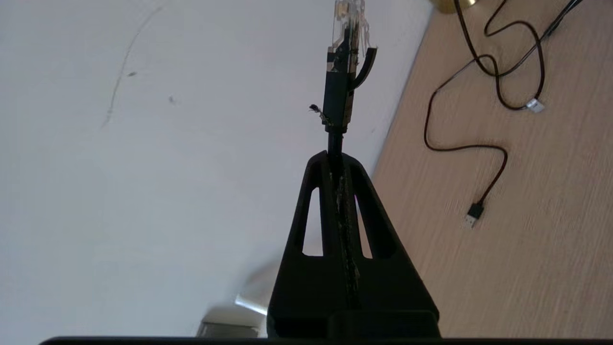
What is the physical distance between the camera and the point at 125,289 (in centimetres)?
36.5

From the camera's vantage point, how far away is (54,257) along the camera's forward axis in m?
0.331

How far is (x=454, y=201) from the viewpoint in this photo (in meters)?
0.393

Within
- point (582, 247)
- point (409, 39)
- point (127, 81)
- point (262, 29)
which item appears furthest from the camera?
point (409, 39)

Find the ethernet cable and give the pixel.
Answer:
[341,91]

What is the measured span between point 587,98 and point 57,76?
21.33 inches

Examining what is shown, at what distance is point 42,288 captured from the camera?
32.9 centimetres

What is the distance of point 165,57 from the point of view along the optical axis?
0.361 meters

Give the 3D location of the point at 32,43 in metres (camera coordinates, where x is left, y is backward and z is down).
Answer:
(0.266, -0.305, -0.132)

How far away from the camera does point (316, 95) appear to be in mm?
459

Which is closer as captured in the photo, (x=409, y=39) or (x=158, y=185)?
(x=158, y=185)

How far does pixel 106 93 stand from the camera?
338mm

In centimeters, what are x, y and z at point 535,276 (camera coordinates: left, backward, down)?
(-22.3, -29.9, 9.5)

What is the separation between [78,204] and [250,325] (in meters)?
0.268

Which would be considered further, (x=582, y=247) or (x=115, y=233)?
(x=115, y=233)

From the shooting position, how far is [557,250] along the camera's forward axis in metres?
0.293

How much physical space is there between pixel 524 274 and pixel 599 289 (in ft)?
0.179

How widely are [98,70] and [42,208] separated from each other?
15.5cm
